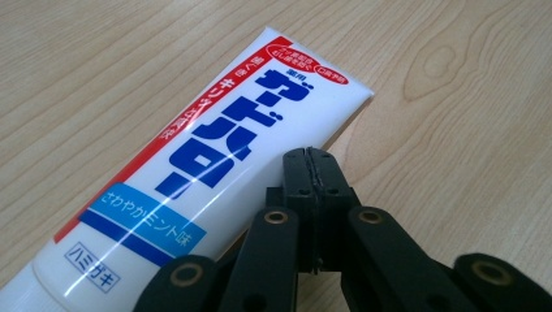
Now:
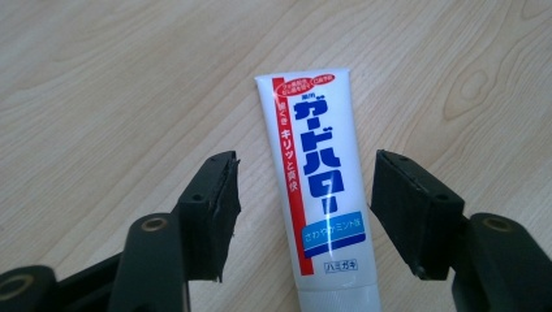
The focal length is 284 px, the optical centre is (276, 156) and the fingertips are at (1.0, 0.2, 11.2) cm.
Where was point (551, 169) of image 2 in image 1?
[544, 165]
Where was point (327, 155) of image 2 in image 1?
[241, 137]
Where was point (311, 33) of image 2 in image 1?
out of view
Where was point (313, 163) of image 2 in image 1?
[215, 130]
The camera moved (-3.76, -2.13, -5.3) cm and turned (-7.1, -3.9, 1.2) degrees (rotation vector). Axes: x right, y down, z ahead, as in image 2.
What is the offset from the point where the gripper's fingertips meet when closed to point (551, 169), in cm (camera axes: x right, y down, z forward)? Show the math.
Match in image 1: (544, 165)
Lens distortion: small
With the camera's turn undone = (544, 165) rotated by (7.1, 3.9, -1.2) degrees = (584, 123)
Parallax in y = 123 - 169 = -46 px
Pixels from centre = 123 - 156 = -33 px
Depth = (focal length * move down - pixels from centre * move ahead) / parallax = (284 * (-2.13) - (-33) * (-5.3)) / (-46) = (-604.92 - 174.9) / (-46) = -779.82 / (-46) = 17.0 cm
Right of the camera: about 16.7 cm
Down from the camera: about 0.8 cm
Offset = (right, down, depth) - fingertips = (16.7, 0.8, 17.0) - (1.0, 0.2, 11.2) = (15.7, 0.6, 5.8) cm
Between the fingers? no
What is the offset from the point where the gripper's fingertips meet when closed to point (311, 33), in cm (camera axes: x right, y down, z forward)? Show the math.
Match in image 1: out of view, so can't triangulate
Depth by eye: about 19.9 cm
Right of the camera = (x - centre x) * depth / focal length = (311 - 276) * 19.9 / 284 = 2.5 cm
Down from the camera = (y - centre y) * depth / focal length = (33 - 156) * 19.9 / 284 = -8.6 cm
Offset = (right, down, depth) - fingertips = (2.5, -8.6, 19.9) - (1.0, 0.2, 11.2) = (1.5, -8.8, 8.7) cm
Between the fingers? no
